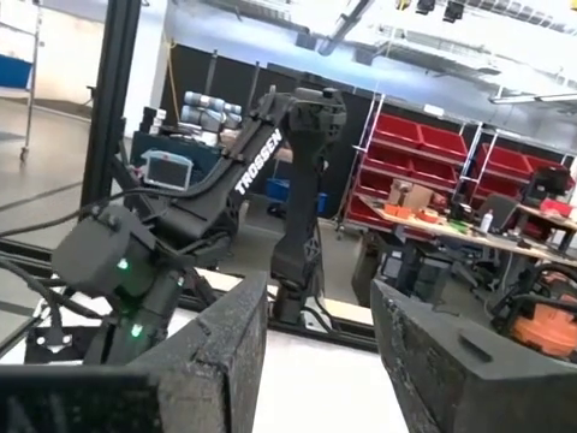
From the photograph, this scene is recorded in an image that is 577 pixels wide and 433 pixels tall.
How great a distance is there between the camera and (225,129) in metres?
2.761

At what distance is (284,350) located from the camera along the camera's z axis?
0.614 m

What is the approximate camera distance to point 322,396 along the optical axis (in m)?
0.537

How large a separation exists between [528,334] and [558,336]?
0.591ft

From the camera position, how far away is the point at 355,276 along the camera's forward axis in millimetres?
3168

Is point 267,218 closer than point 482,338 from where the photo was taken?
No

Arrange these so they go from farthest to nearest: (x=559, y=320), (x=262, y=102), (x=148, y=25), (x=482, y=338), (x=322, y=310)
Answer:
(x=148, y=25) → (x=559, y=320) → (x=322, y=310) → (x=262, y=102) → (x=482, y=338)

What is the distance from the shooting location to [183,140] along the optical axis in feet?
8.330

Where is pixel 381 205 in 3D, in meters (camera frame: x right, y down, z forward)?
(0.751, -0.091, 3.174)

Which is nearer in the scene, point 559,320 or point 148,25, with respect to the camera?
point 559,320

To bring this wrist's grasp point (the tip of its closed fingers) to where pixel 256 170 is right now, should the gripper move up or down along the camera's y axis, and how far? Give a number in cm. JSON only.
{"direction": "up", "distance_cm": 7.3}

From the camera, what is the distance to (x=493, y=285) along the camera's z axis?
341.0cm

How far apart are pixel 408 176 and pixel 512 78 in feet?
6.095

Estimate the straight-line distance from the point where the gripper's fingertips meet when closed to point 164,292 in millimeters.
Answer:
267

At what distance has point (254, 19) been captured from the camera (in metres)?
4.439

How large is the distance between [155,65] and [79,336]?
169.56 inches

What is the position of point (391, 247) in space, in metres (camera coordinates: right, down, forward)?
(0.750, 0.226, 2.872)

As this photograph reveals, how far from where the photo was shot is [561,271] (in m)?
2.903

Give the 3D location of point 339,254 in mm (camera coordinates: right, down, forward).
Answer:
(490, 368, 3785)

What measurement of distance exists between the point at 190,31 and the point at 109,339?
4724 mm

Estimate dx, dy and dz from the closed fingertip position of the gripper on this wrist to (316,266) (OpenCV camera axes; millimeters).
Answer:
(43, 69, 581)

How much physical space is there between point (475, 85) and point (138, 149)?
3.967m

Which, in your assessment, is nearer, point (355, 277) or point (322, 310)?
point (322, 310)

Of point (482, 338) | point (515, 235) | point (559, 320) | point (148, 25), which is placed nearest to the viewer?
point (482, 338)

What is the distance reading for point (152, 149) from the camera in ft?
8.294

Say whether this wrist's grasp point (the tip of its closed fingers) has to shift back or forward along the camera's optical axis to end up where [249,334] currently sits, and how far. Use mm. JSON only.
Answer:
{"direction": "back", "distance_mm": 32}

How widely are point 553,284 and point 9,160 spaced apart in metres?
4.913
